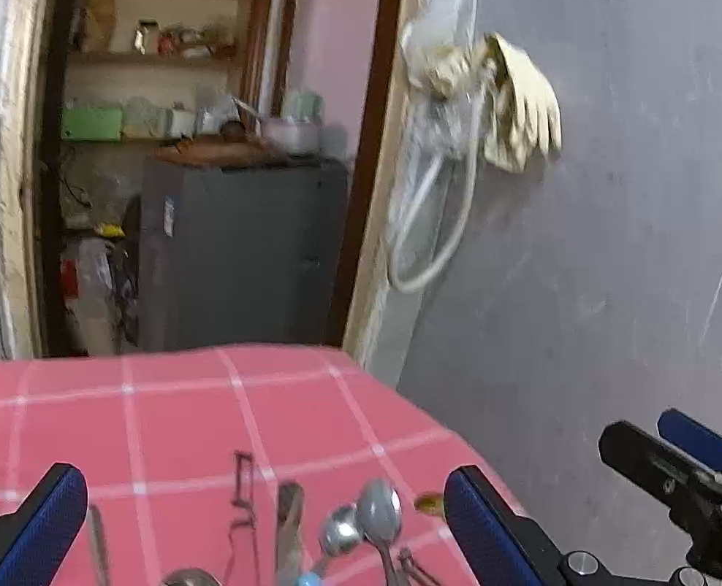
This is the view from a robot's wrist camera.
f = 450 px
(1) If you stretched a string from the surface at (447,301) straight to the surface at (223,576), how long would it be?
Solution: 79.4cm
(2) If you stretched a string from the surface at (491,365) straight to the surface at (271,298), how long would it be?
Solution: 68.6cm
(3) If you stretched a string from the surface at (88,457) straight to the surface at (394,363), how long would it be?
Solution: 85.1cm
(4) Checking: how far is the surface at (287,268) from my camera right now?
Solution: 128.6cm
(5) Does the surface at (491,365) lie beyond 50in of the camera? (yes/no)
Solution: No
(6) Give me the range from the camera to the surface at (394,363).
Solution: 108.4cm
